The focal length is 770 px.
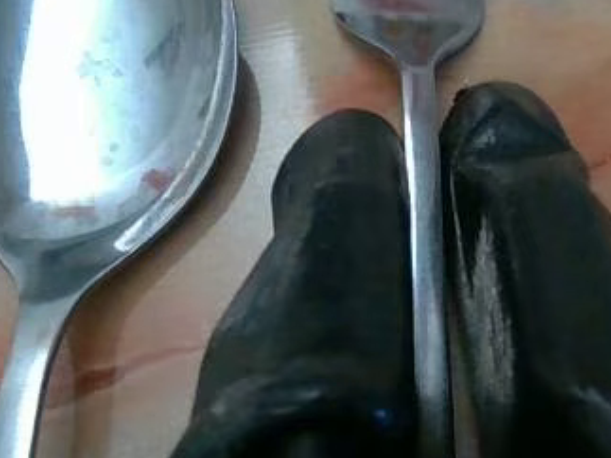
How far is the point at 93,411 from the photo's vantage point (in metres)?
0.092

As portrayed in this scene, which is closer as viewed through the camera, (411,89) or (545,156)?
(545,156)

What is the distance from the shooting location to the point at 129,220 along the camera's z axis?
98 millimetres

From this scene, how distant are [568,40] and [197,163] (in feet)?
0.186

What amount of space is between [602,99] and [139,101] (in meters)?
0.064

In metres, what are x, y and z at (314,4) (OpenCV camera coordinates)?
(0.001, -0.034, 0.115)

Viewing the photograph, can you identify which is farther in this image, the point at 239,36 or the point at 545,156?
the point at 239,36

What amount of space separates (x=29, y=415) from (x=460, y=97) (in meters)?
0.068

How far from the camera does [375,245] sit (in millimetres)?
79

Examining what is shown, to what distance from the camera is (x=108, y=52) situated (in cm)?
10.3

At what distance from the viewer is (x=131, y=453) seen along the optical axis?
0.089 m

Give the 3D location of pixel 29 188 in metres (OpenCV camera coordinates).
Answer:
(-0.035, -0.005, 0.100)

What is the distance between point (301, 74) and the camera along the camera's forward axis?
0.109 metres

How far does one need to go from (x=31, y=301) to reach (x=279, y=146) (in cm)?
3.6

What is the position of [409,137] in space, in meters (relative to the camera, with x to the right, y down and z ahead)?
(0.015, -0.013, 0.110)

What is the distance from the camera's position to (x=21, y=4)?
10.6cm

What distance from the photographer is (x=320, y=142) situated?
0.100m

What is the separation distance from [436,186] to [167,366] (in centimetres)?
4.3

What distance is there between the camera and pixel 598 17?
11.0 cm

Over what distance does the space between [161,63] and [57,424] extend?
0.047 metres
